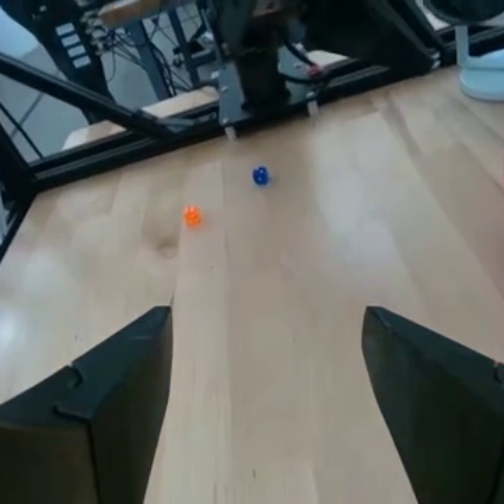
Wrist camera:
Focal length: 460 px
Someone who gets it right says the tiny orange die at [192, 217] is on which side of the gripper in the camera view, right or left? left
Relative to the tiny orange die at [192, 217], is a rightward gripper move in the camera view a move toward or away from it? away from
